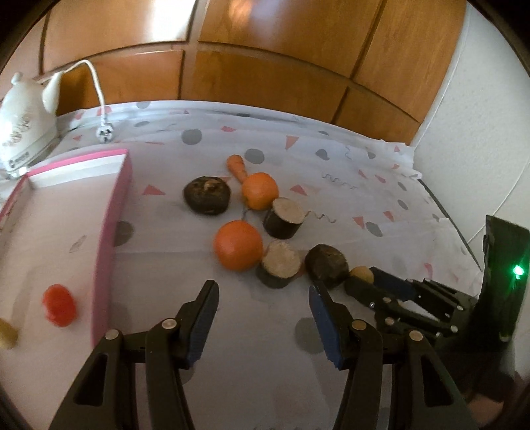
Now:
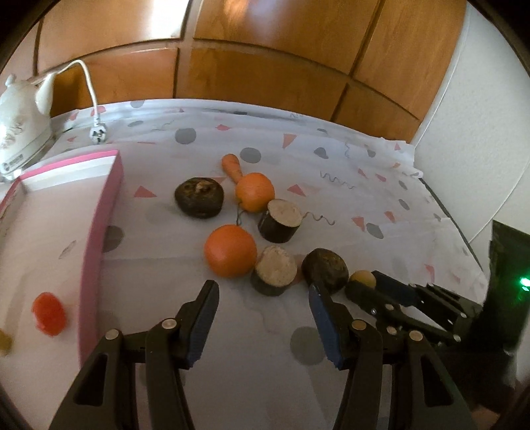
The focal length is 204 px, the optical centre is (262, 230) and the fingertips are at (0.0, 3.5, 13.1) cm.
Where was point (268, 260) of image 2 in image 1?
[273, 254]
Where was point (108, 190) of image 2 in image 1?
[119, 187]
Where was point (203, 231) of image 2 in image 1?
[211, 227]
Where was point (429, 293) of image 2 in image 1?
[426, 288]
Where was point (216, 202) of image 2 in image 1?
[224, 200]
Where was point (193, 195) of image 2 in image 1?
[202, 193]
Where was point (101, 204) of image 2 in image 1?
[113, 200]
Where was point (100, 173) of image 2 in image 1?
[109, 171]
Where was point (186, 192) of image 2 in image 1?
[195, 190]
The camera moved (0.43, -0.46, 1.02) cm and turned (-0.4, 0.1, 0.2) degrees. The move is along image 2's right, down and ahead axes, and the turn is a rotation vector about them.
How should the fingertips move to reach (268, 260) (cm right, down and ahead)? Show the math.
Same point in image 1: (273, 254)
Lens distortion: small
Corrected for the turn = (273, 254) rotated by (0.4, -0.1, -0.2) degrees = (273, 253)
Shift in y = 253 - 260 = -7 px, too small to triangulate
Depth ≈ 14.8 cm
Right of the camera = (x - centre x) × depth / focal length = (268 - 262) × 14.8 / 204 = 0.4 cm
Down from the camera = (y - centre y) × depth / focal length = (260 - 230) × 14.8 / 204 = 2.2 cm
From the fingertips = (right, down, depth) - fingertips = (0.4, 2.2, 14.8) - (0.0, 3.5, 13.1) = (0.4, -1.3, 1.7) cm
Between the fingers? no
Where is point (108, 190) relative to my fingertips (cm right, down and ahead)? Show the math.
Same point in image 1: (119, 187)
Lens distortion: too large to triangulate
Depth ≈ 14.5 cm
Right of the camera ≈ -14.1 cm
Down from the camera ≈ -3.7 cm
From the fingertips = (right, down, depth) - fingertips = (-14.1, -3.7, 14.5) - (0.0, 3.5, 13.1) = (-14.1, -7.2, 1.4) cm
Between the fingers? no
